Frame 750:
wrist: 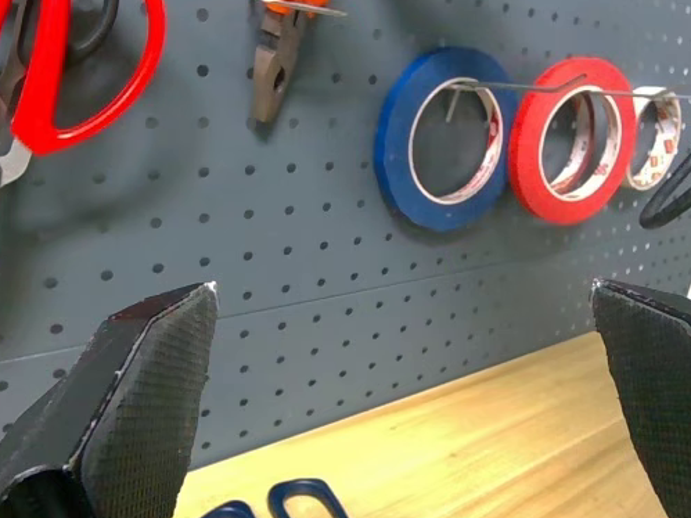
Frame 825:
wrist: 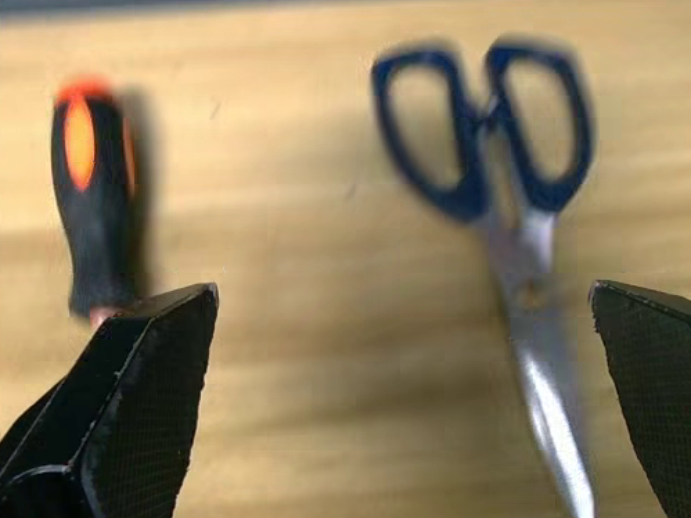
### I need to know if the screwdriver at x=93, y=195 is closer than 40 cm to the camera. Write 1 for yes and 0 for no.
1

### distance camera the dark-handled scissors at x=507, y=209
About 20.6 cm

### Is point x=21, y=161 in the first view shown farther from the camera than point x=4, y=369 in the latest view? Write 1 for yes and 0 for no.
1

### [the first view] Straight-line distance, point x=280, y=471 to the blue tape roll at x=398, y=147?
About 21.5 cm

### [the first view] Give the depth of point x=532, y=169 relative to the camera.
About 36.7 cm

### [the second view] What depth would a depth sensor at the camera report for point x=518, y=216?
About 20.4 cm

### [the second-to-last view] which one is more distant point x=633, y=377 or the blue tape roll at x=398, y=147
The blue tape roll at x=398, y=147

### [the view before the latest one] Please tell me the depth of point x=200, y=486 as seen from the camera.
About 33.6 cm

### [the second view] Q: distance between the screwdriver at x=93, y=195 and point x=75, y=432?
About 14.4 cm

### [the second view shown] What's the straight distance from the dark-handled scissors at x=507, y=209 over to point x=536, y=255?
About 2.1 cm

